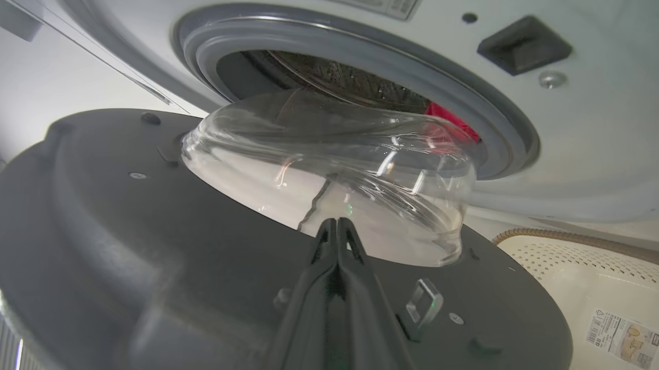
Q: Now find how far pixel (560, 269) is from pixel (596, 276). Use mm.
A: approx. 45 mm
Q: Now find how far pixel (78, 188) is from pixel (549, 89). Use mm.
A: approx. 233 mm
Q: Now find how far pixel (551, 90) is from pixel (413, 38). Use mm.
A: approx. 64 mm
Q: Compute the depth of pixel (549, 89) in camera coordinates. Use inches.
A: approx. 4.1 in
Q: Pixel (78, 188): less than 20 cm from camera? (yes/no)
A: yes
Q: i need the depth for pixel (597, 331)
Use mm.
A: approx. 377 mm
